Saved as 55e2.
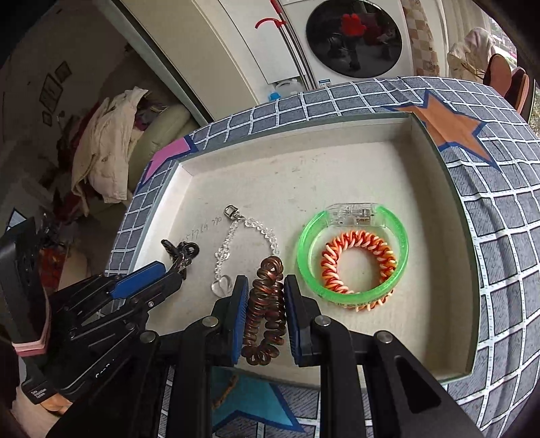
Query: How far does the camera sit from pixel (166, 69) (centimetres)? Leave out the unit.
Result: 66.7
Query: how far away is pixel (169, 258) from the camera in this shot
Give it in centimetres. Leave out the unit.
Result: 21.9
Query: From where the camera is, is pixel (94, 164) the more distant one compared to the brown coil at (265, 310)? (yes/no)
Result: Yes.
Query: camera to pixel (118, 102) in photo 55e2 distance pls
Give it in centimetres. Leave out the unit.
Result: 78.4
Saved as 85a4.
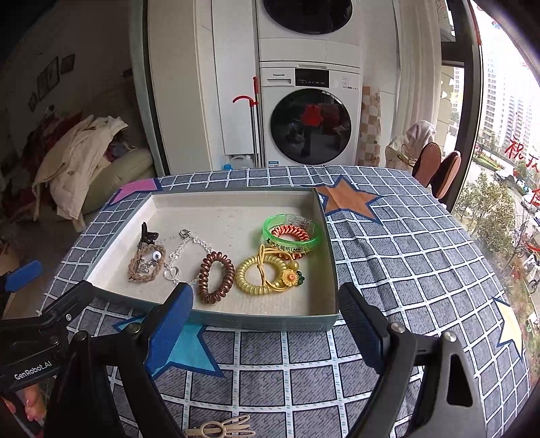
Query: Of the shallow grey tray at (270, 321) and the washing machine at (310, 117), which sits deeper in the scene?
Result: washing machine
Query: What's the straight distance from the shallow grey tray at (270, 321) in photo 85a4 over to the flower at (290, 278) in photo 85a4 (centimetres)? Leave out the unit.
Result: 6.0
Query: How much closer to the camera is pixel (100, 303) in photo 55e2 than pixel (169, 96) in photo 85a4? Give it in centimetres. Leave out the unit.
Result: 65.8
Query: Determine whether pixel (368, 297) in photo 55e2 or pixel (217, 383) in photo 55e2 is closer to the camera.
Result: pixel (368, 297) in photo 55e2
